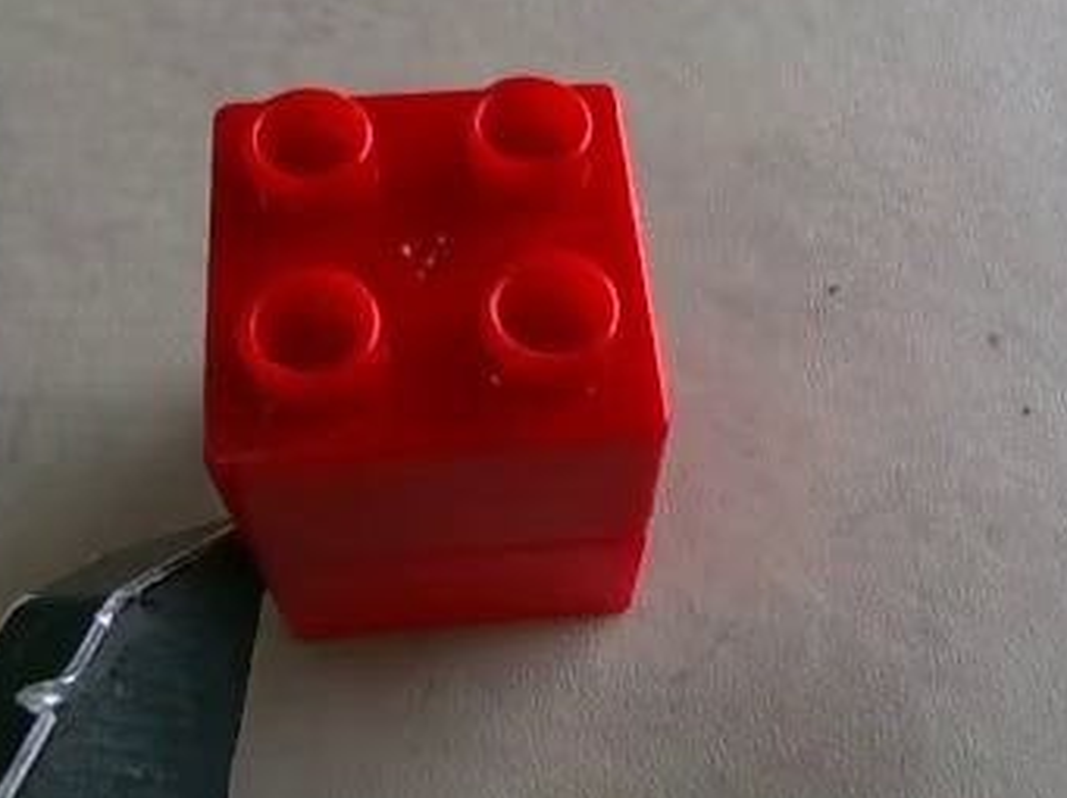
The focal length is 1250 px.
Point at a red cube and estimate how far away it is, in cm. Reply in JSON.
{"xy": [433, 336], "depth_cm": 8.4}
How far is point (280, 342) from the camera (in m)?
0.082
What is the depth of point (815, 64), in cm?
13.9
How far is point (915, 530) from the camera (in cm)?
11.3
